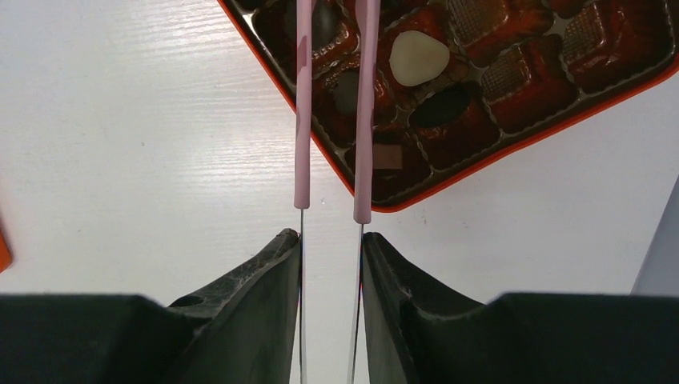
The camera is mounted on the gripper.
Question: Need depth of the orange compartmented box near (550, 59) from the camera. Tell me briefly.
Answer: 197 millimetres, roughly.

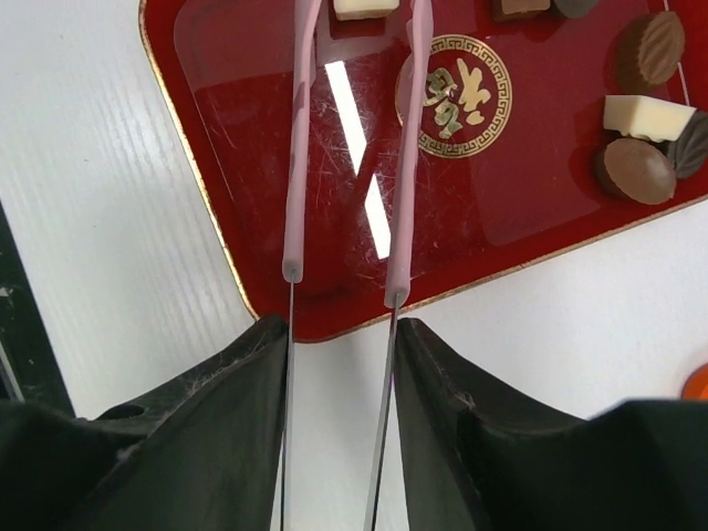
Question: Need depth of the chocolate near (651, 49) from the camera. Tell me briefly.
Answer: 210 millimetres, roughly.

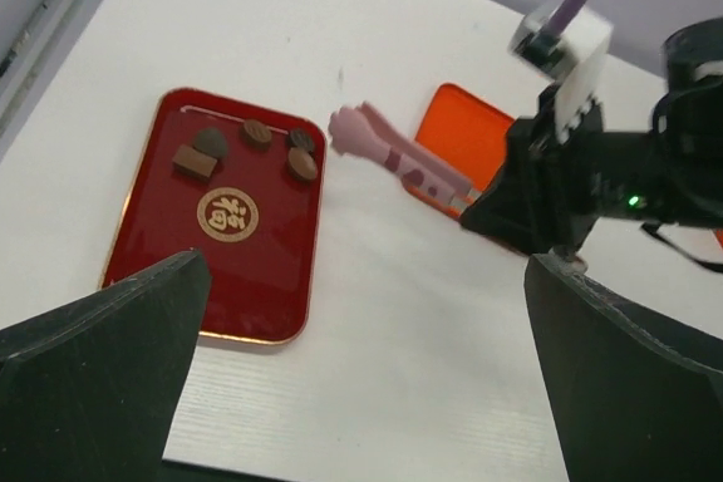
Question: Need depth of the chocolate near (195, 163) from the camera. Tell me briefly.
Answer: 500 millimetres, roughly.

